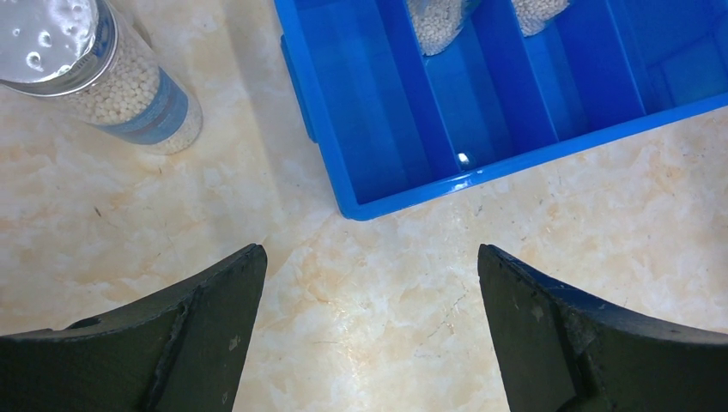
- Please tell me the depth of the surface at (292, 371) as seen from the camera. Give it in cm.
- The surface at (292, 371) sits about 30.2 cm away.
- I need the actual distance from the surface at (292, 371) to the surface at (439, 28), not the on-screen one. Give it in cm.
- That's roughly 30.7 cm.
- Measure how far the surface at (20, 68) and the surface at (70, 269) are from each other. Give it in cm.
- approx 19.1 cm
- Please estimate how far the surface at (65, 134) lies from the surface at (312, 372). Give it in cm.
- roughly 27.3 cm
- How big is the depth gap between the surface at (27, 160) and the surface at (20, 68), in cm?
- About 13.3 cm.
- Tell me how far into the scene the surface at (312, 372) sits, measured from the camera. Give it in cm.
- That's 30.4 cm.
